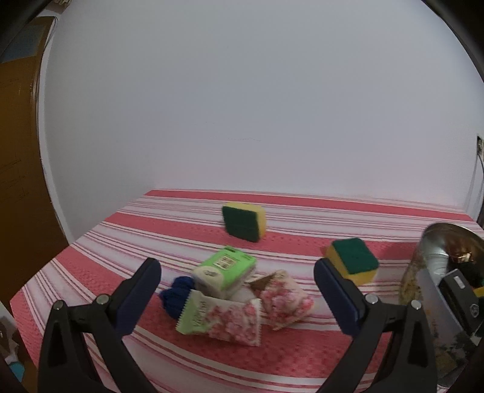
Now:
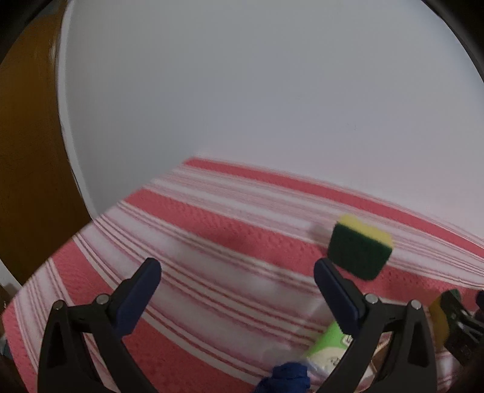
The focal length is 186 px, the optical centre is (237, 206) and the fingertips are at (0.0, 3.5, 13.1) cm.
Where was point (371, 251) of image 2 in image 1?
[248, 219]
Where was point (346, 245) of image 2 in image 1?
[234, 221]
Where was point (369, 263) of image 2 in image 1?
[251, 229]
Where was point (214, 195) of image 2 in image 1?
[164, 211]
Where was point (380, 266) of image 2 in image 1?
[259, 229]
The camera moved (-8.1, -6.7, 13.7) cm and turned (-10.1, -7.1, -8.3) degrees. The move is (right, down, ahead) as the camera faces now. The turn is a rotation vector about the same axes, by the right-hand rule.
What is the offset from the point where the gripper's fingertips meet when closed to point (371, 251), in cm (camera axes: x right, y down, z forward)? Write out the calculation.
Match in image 1: (248, 219)
Lens distortion: too large to triangulate
Depth ≈ 14.3 cm
Right of the camera ≈ 13.1 cm
Down from the camera ≈ 4.3 cm
From the fingertips = (right, down, depth) − fingertips = (13.1, 4.3, 14.3) − (0.0, 3.5, 13.1) = (13.1, 0.8, 1.2) cm
Is that point where the fingertips would close? no
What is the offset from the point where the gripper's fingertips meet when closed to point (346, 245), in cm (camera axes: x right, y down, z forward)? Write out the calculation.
Match in image 1: (234, 221)
Lens distortion: too large to triangulate
Depth ≈ 16.5 cm
Right of the camera ≈ 11.2 cm
Down from the camera ≈ 4.0 cm
From the fingertips = (right, down, depth) − fingertips = (11.2, 4.0, 16.5) − (0.0, 3.5, 13.1) = (11.2, 0.5, 3.4) cm
Is that point where the fingertips would close? no
